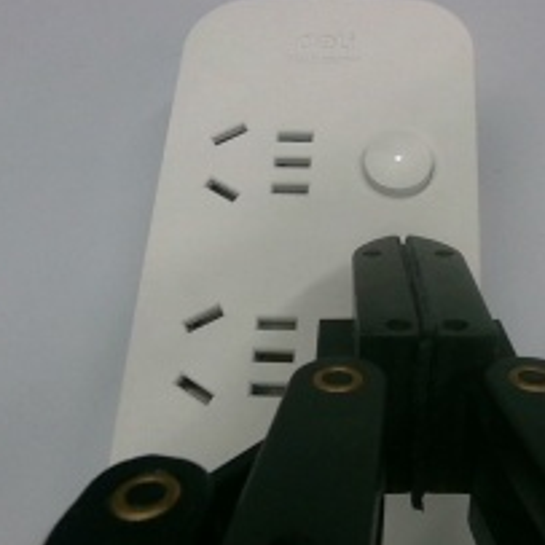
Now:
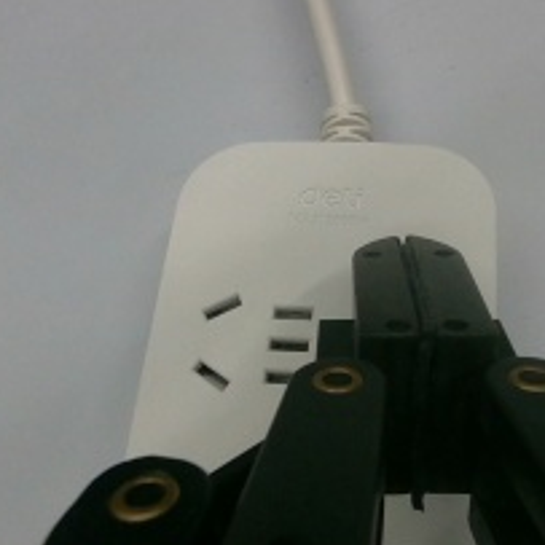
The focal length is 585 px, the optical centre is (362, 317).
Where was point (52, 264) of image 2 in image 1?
[50, 143]
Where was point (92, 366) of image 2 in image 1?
[95, 230]
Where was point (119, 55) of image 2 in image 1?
out of view
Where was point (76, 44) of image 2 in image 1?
out of view
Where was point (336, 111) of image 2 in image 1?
out of view
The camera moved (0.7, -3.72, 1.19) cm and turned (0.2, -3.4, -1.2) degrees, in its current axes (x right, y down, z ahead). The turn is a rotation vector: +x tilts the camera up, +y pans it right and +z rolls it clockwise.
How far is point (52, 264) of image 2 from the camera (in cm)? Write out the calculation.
Same point in image 1: (50, 143)
Lens distortion: small
Without the rotation = (50, 143) rotated by (-0.2, 3.4, 1.2) degrees = (97, 144)
Parallax in y = 144 - 264 = -120 px
Pixels from centre = 144 - 317 = -173 px
Depth = (focal length · move down - pixels from centre · move ahead) / parallax = (585 · (-3.72) - (-173) · 1.19) / (-120) = (-2176.2 - (-205.87)) / (-120) = -1970.33 / (-120) = 16.4 cm
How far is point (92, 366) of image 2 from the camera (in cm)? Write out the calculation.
Same point in image 1: (95, 230)
Lens distortion: small
Without the rotation = (95, 230) rotated by (-0.2, 3.4, 1.2) degrees = (138, 229)
Parallax in y = 229 - 366 = -137 px
Pixels from centre = 229 - 317 = -88 px
Depth = (focal length · move down - pixels from centre · move ahead) / parallax = (585 · (-3.72) - (-88) · 1.19) / (-137) = (-2176.2 - (-104.72)) / (-137) = -2071.48 / (-137) = 15.1 cm
